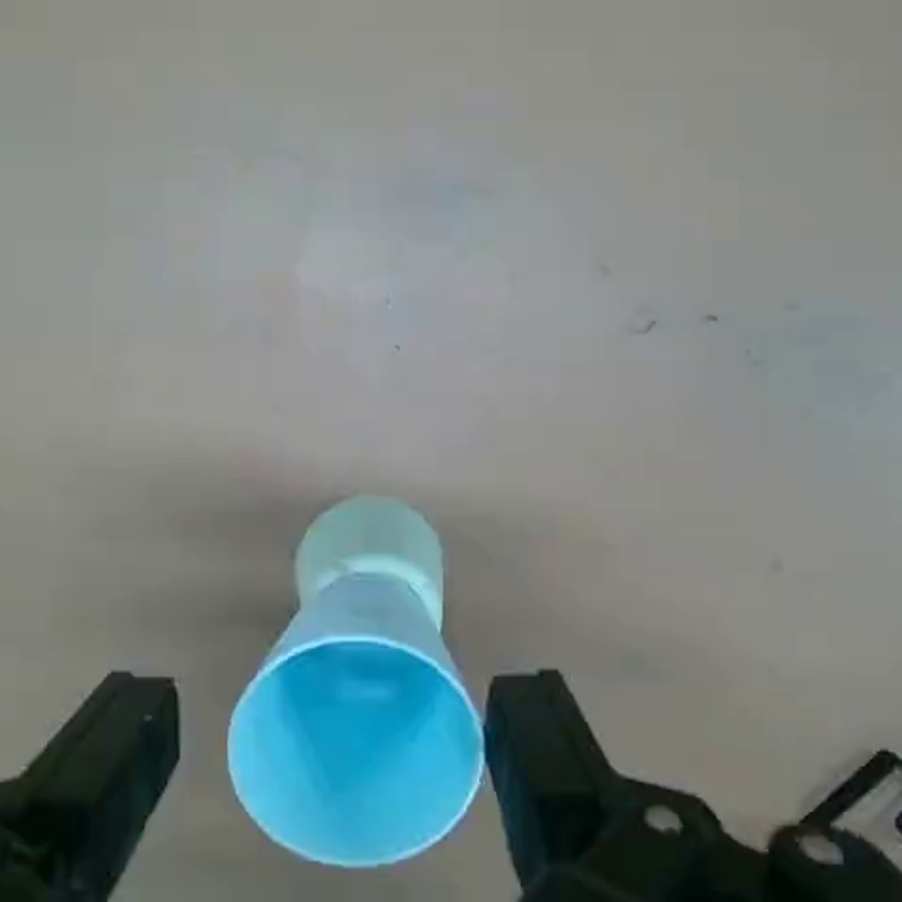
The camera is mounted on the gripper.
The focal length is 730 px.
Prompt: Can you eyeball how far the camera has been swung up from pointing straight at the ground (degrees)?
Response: About 10°.

